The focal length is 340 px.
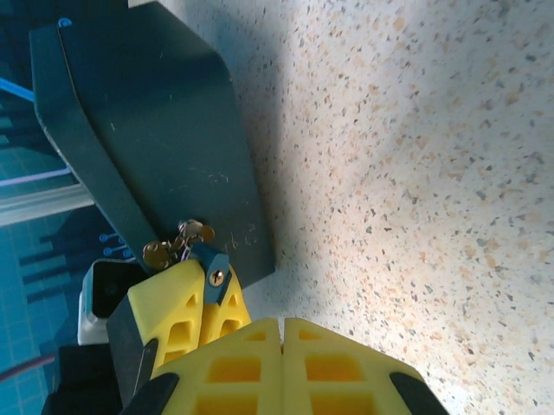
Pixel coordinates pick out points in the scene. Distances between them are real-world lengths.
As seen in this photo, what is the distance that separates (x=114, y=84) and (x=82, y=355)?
14.1 centimetres

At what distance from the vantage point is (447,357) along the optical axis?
13.5cm

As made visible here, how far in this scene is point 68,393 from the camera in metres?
0.161

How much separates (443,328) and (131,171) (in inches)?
5.62

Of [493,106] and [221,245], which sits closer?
[493,106]

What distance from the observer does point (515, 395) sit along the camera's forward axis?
113 millimetres

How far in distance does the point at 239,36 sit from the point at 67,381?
0.217 meters

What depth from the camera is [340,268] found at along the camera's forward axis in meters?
0.185

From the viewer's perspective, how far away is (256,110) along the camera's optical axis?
222mm

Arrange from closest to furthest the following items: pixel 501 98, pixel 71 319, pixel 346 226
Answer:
pixel 501 98
pixel 346 226
pixel 71 319

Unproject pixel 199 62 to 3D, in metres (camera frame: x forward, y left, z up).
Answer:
(0.140, 0.033, 0.062)

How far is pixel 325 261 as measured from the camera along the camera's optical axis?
0.648ft

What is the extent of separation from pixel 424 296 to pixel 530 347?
3.9 centimetres

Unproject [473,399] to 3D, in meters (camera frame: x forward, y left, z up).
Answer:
(0.129, -0.075, -0.073)

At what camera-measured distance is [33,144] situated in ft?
2.143

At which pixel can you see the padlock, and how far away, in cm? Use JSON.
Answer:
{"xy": [211, 262], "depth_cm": 15.5}

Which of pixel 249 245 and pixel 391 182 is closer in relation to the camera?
pixel 391 182

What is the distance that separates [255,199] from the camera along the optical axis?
0.196 meters
